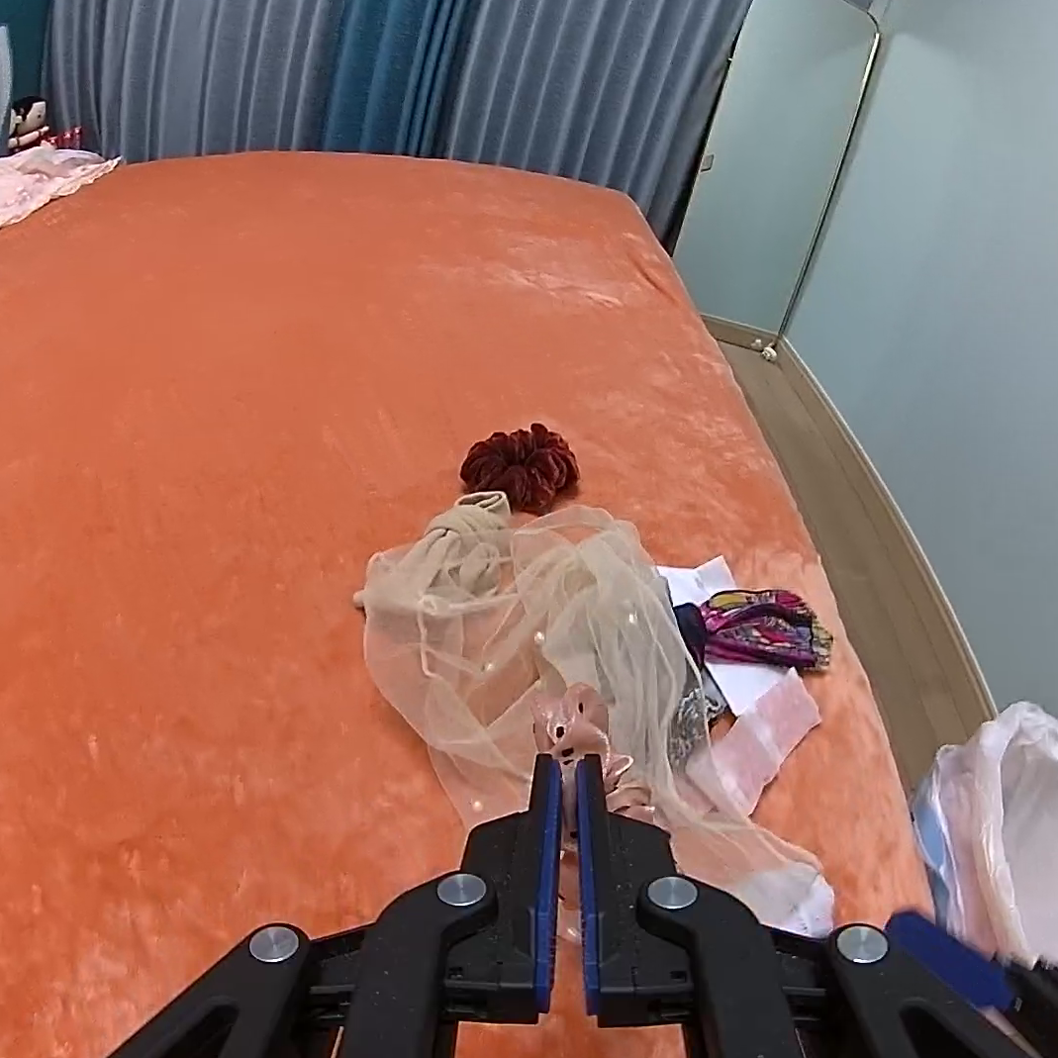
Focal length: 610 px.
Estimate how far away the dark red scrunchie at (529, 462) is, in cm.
44.1
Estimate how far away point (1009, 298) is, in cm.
98.7
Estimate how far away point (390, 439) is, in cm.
43.7
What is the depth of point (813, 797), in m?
0.324
